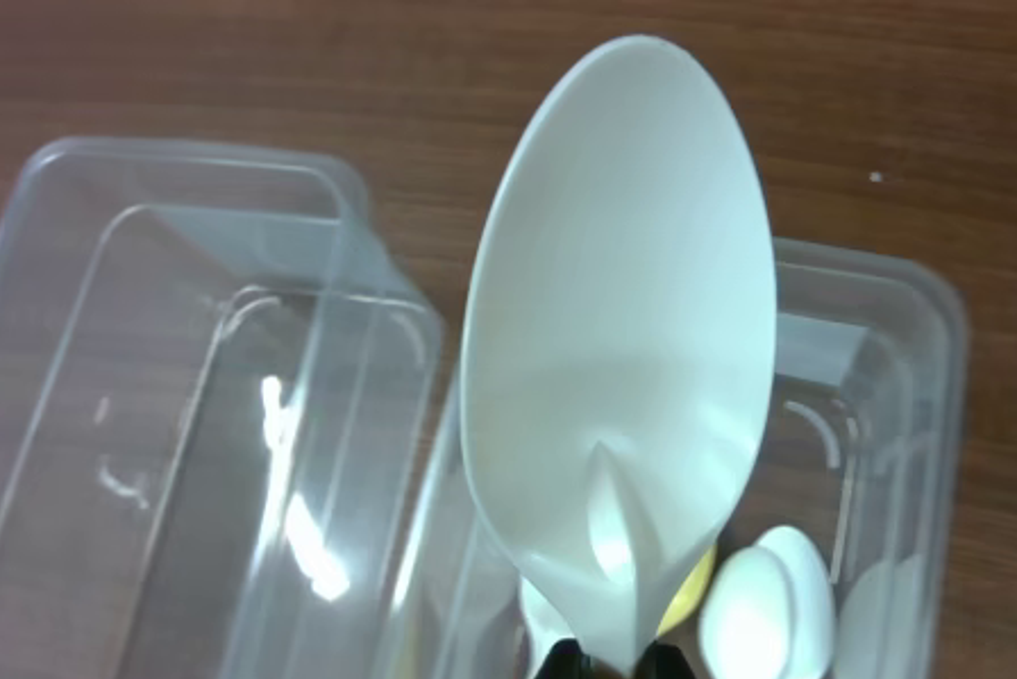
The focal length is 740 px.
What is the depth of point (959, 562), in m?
0.269
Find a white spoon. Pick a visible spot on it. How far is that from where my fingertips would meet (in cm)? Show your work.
Where the fingertips would meet: pixel (613, 676), depth ~ 9.5 cm
White spoon: pixel (745, 627), depth ~ 26.6 cm
Ahead = object depth - fingertip depth = 26.6 - 9.5 = 17.1 cm
Right of the fingertips ~ 4.7 cm
Down from the fingertips ~ 4.5 cm
Distance = sqrt(ahead**2 + right**2 + down**2) = sqrt(17.1**2 + 4.7**2 + 4.5**2) = 18.3 cm
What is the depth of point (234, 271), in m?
0.339
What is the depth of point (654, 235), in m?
0.129
